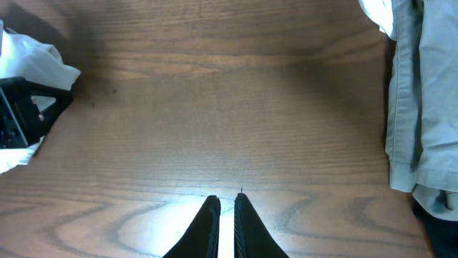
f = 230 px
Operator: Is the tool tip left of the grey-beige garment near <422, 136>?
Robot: yes
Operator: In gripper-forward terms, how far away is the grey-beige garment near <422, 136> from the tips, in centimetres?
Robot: 15.8
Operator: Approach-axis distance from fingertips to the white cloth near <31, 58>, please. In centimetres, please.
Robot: 19.7
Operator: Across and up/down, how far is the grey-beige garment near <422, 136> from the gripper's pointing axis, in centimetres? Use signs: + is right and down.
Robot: [21.6, 4.4]
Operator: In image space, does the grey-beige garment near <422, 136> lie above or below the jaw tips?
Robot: above
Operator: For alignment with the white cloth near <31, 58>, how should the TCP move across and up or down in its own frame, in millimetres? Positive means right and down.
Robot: [-224, -34]
